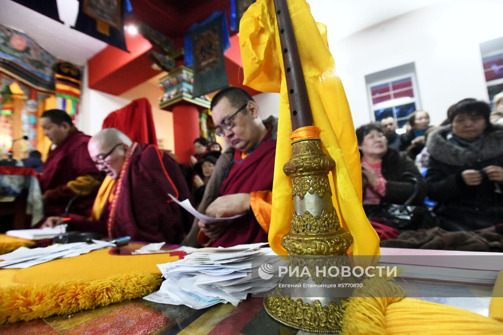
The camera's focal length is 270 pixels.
How far does the pile of documents @ (215, 276) lie from the point of view of this shot? (Unit: m) Number only.

0.61

Camera-to-spot at (466, 110) range? (Unit: m) Number only.

1.59

Guess how far the black handbag @ (402, 212) is from the lens. (Unit: m) Number only.

1.54

